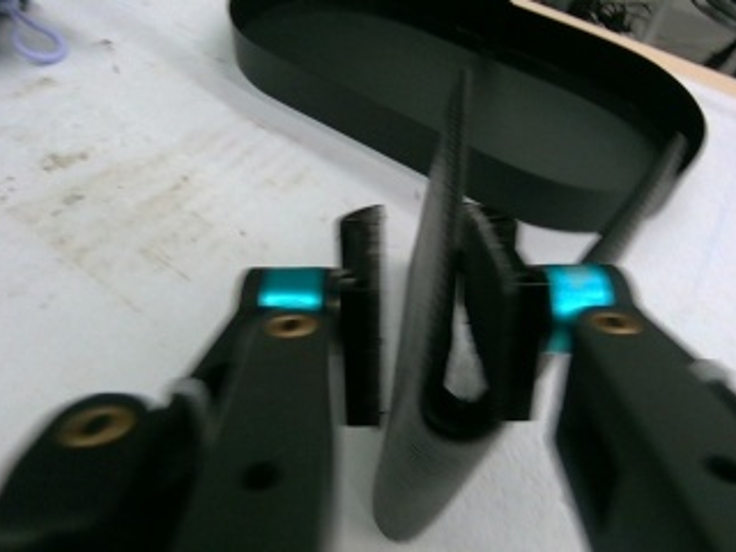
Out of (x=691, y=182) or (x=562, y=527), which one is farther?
(x=691, y=182)

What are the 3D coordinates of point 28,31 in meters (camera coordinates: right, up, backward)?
(-0.218, 0.158, -0.326)

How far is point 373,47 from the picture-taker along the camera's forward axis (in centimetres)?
34.2

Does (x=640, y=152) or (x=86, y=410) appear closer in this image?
(x=86, y=410)

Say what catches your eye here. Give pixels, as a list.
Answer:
- wallet (431, 346)

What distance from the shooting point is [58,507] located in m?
0.049

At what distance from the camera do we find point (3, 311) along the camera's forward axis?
200 mm

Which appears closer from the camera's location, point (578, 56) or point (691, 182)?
point (691, 182)

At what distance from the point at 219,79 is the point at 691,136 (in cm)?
27.4

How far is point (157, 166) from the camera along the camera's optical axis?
257 millimetres

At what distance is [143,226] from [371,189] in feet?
0.359

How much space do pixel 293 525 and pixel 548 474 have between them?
0.501ft

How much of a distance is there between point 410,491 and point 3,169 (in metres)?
0.252

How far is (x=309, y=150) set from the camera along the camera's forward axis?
0.272 metres

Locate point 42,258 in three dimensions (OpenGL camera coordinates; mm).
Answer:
(-139, 7, -217)

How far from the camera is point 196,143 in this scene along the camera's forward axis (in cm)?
27.0

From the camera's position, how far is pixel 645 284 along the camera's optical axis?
0.753 ft

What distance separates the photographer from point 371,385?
0.094 meters
